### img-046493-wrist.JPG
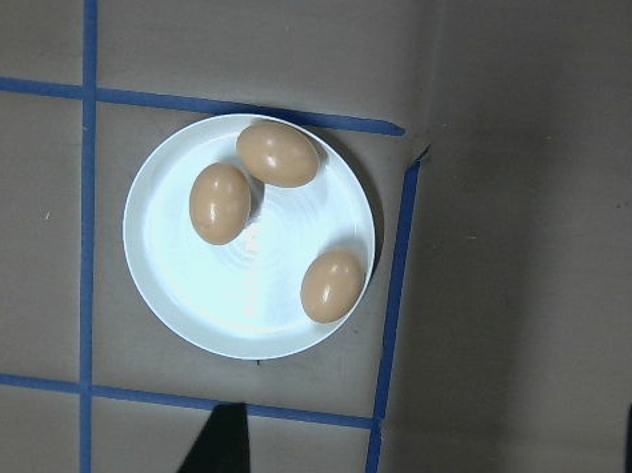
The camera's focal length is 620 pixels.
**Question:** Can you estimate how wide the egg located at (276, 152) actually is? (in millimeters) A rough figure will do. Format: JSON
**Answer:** {"estimate_mm": 60}

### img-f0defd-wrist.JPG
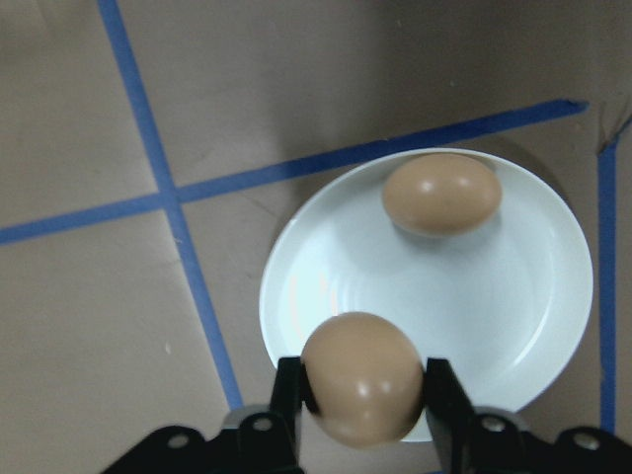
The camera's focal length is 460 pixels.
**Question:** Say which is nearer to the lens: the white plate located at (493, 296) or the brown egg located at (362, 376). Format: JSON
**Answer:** {"estimate": "brown egg"}

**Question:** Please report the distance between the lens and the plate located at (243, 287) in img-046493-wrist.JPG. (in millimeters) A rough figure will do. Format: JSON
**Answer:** {"estimate_mm": 471}

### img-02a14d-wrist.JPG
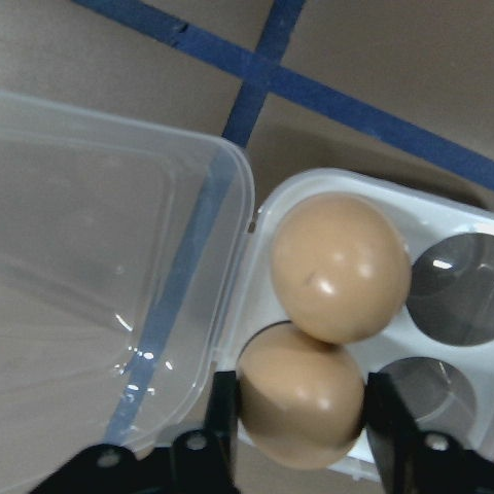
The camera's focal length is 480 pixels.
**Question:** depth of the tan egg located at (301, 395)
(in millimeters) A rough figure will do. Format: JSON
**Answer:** {"estimate_mm": 136}

